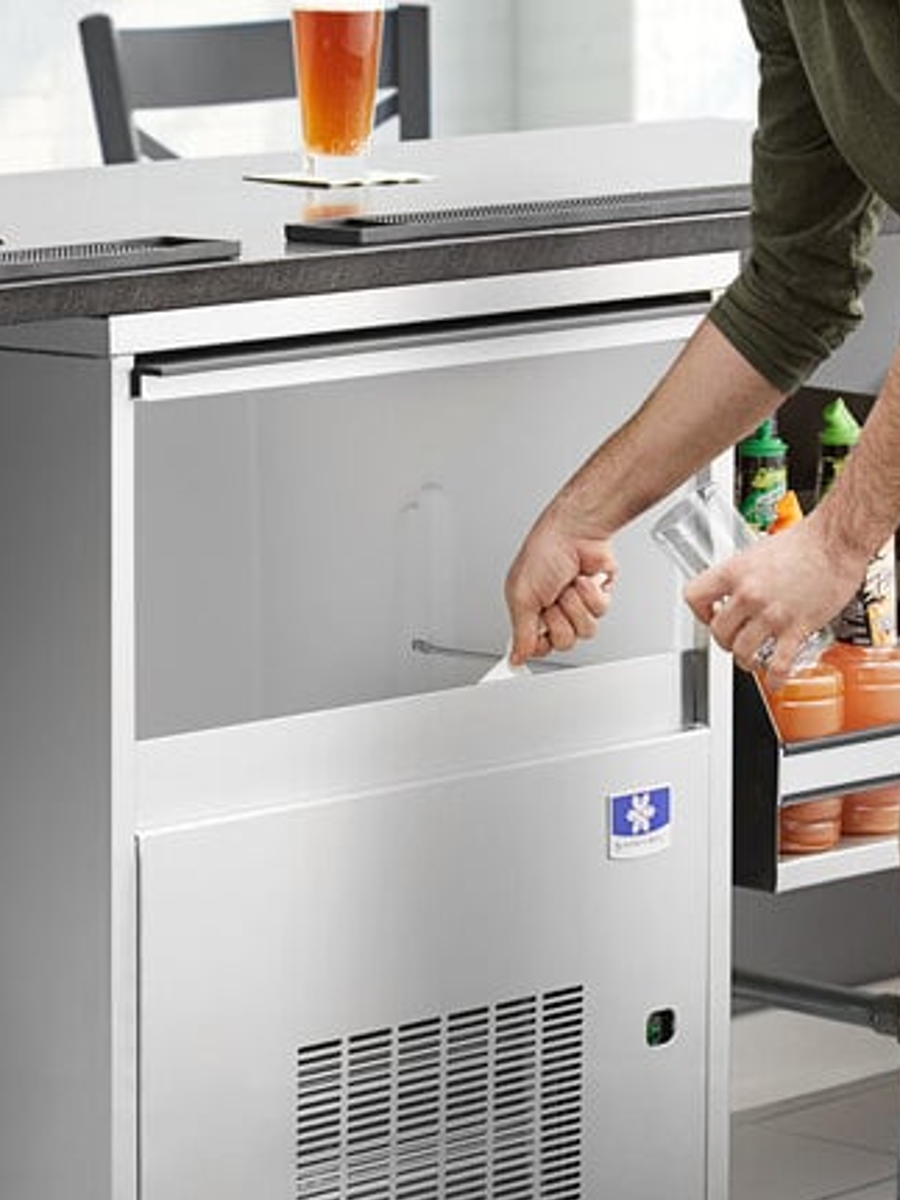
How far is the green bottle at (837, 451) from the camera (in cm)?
489.6
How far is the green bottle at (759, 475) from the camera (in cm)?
472.9
